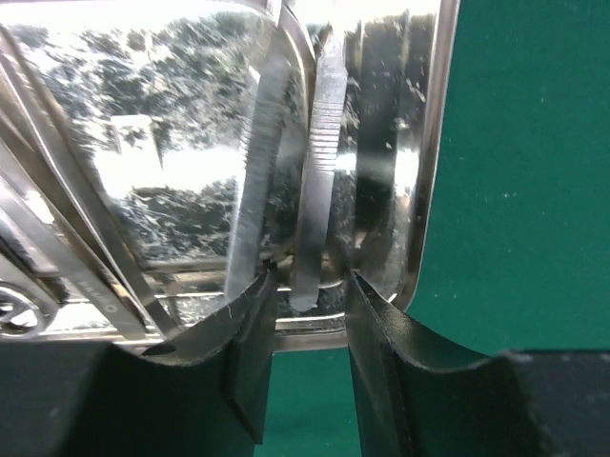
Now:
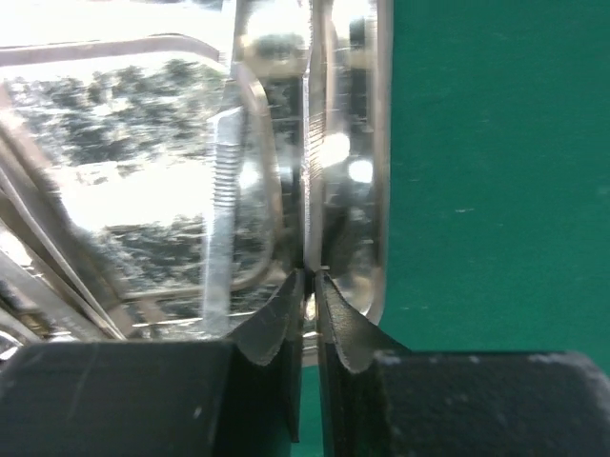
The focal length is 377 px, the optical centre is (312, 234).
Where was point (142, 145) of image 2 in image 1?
[179, 100]
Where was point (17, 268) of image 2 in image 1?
[40, 223]
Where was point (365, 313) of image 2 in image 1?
[395, 297]
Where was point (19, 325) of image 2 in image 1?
[35, 286]
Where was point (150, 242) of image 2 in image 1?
[177, 207]
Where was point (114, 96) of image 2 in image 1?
[154, 44]
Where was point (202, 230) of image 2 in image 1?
[234, 198]
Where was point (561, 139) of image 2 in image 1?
out of view
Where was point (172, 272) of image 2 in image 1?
[197, 241]
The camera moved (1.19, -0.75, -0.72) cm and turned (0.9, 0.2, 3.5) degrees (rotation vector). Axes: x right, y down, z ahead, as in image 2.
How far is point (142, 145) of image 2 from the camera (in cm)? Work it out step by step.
In image 1: (179, 100)
Lens distortion: small
Corrected for the turn = (179, 100) rotated by (-0.9, -0.2, -3.5) degrees = (170, 115)
Parallax in y = 115 - 145 = -30 px
Pixels from centre = 115 - 234 = -119 px
Depth = (focal length · move down - pixels from centre · move ahead) / parallax = (377 · (-0.75) - (-119) · (-0.72)) / (-30) = (-282.75 - 85.68) / (-30) = -368.43 / (-30) = 12.3 cm
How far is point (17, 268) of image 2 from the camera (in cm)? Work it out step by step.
In image 1: (40, 223)
Lens distortion: small
Corrected for the turn = (40, 223) rotated by (-0.9, -0.2, -3.5) degrees = (38, 246)
Parallax in y = 246 - 268 = -22 px
Pixels from centre = 246 - 234 = 12 px
Depth = (focal length · move down - pixels from centre · move ahead) / parallax = (377 · (-0.75) - 12 · (-0.72)) / (-22) = (-282.75 - (-8.64)) / (-22) = -274.11 / (-22) = 12.5 cm
